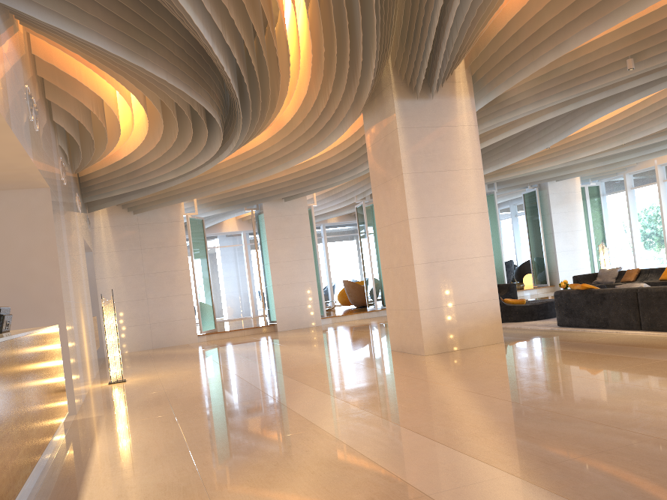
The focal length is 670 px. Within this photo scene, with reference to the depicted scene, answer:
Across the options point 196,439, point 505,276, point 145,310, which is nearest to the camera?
point 196,439

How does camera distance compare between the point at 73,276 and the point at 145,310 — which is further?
the point at 145,310

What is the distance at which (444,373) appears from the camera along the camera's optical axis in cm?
719

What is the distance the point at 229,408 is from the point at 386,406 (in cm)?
179

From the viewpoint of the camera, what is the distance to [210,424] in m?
6.02

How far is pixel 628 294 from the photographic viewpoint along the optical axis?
8.69 meters

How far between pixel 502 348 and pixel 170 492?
563 cm

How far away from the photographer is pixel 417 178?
9124 mm

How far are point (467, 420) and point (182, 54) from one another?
505cm

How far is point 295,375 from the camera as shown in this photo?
8662 mm

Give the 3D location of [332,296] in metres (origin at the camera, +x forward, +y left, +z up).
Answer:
(26.39, 0.02, -1.85)

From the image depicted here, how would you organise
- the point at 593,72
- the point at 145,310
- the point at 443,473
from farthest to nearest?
the point at 145,310 > the point at 593,72 > the point at 443,473

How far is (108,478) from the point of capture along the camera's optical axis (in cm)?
455

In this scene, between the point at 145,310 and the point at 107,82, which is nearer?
the point at 107,82

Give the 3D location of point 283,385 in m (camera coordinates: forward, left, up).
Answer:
(7.86, 0.58, -1.61)

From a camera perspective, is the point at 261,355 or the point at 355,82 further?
the point at 261,355

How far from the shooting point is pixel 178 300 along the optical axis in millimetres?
17694

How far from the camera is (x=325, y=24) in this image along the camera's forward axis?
351 inches

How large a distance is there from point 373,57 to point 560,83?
3.66m

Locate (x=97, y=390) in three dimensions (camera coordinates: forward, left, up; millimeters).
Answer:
(9816, 3423, -2042)

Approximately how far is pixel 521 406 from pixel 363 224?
1479 cm

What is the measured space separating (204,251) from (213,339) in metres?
2.52

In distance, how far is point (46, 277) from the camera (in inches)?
304
